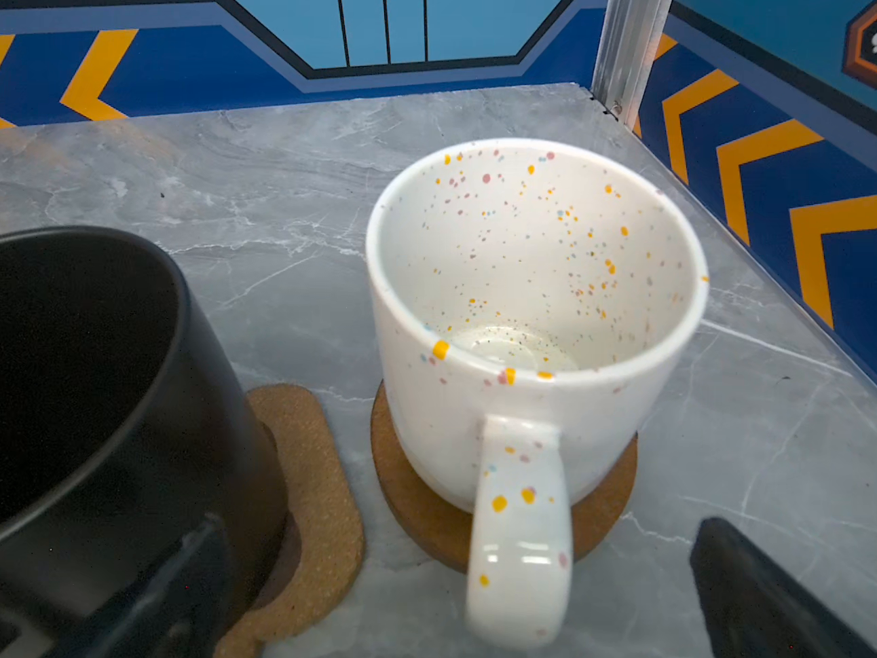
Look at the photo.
Q: Lateral offset, tool tip to the black cup located at (9, 395)?
A: 132 mm to the left
Q: Determine the axial distance between the fingertips and the speckled cup located at (537, 309).
A: 108 mm
Q: What's the fingertip-to-target distance if the target is the brown disc coaster located at (416, 505)?
A: 78 mm
Q: Does the paw coaster located at (318, 485) sit on the left-hand side of the gripper in this picture?
A: yes
